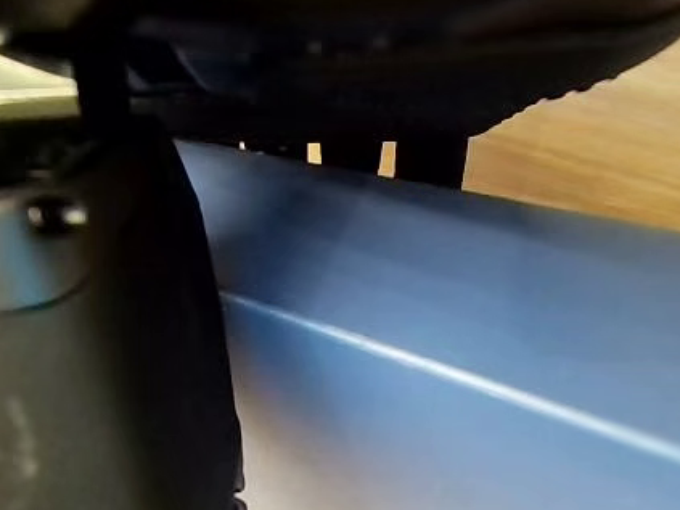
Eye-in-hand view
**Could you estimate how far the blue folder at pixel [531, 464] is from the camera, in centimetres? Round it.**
8 cm

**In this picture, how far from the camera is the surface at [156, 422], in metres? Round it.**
0.06 m

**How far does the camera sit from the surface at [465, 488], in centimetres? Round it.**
9 cm

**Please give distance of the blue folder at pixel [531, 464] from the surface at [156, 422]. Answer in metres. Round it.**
0.06 m

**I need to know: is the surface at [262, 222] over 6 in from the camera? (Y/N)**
N

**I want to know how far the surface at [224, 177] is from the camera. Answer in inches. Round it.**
4 in

